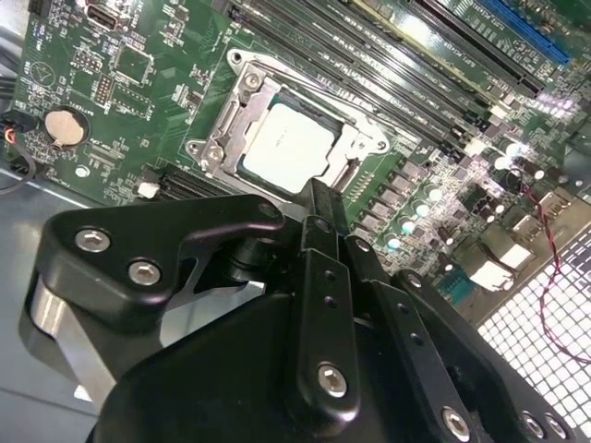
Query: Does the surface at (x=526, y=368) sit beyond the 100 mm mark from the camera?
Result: Yes
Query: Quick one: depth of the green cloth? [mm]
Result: No green cloth visible
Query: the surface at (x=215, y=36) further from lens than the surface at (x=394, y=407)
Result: Yes
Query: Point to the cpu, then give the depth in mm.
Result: (x=287, y=148), 208 mm
